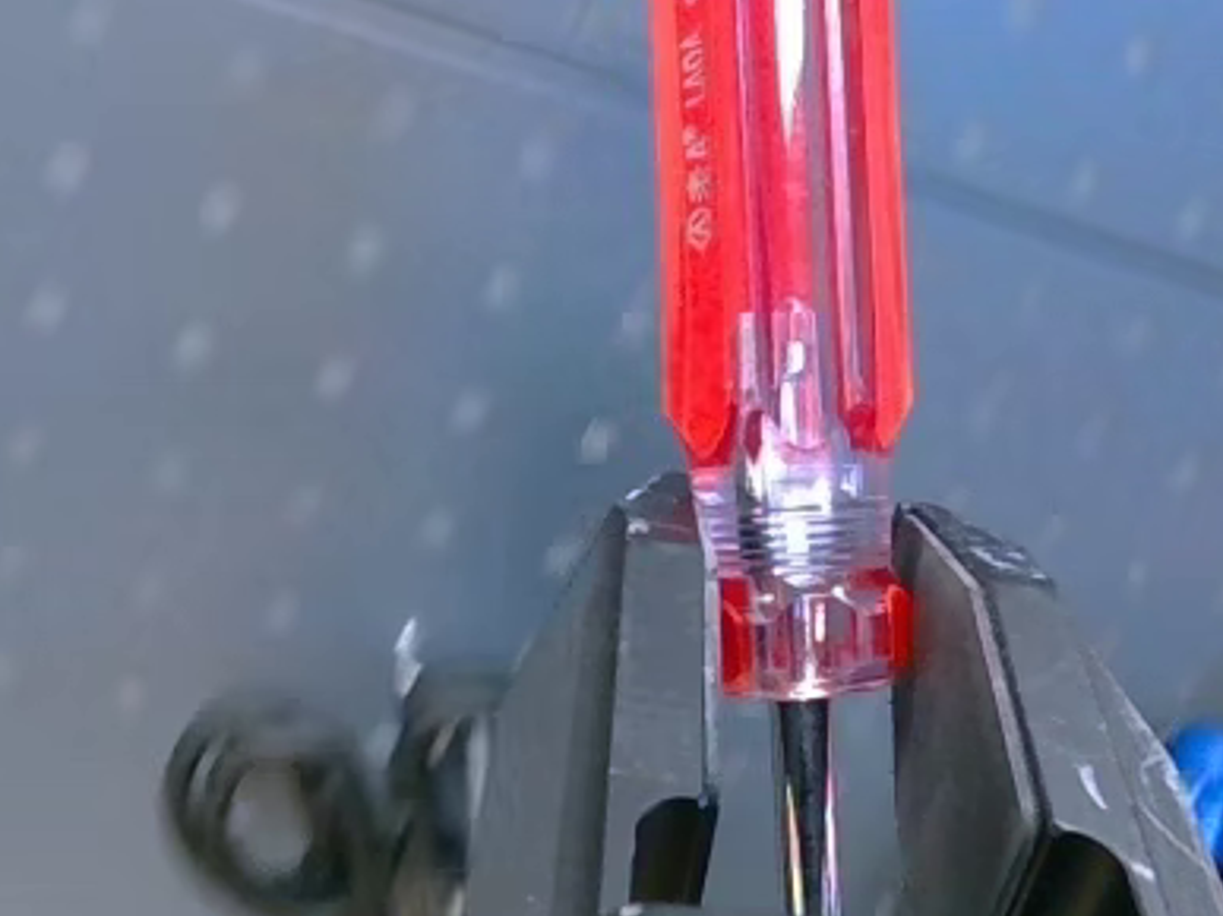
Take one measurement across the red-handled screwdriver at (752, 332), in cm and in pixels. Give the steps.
True size ≈ 2.3 cm
Endpoints: (665, 336), (905, 327)
Size in the image = √((905 - 665)² + (336 - 327)²) = 240 px
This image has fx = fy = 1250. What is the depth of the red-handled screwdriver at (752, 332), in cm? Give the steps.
Depth = focal length · true size / size in the image = 1250 · 2.3 / 240 = 12.0 cm
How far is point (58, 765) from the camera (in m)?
0.242
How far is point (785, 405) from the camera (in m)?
0.113
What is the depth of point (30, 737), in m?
0.239
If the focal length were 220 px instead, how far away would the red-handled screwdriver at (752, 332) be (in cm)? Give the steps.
Depth = focal length · true size / size in the image = 220 · 2.3 / 240 = 2.1 cm
